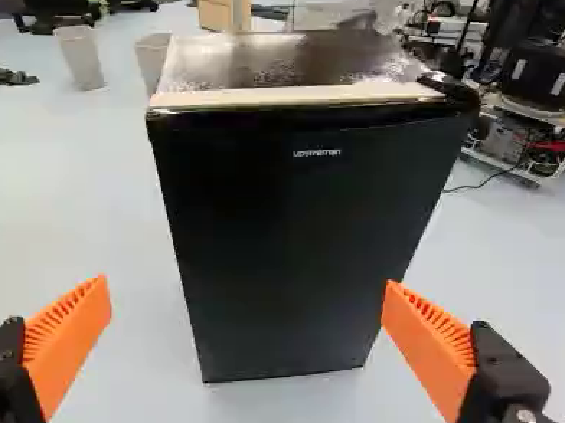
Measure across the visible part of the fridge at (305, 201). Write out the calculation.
True size ≈ 45.3 cm
Endpoints: (166, 211), (440, 193)
Size in pixels = √((440 − 166)² + (211 − 193)²) = 275 px
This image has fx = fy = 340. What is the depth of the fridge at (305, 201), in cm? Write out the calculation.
Depth = focal length × true size ÷ size in pixels = 340 × 45.3 ÷ 275 = 56.0 cm
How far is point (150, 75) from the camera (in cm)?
231.4
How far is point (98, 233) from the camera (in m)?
1.416
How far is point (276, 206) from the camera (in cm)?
56.2
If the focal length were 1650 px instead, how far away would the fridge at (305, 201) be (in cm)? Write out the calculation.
Depth = focal length × true size ÷ size in pixels = 1650 × 45.3 ÷ 275 = 271.8 cm
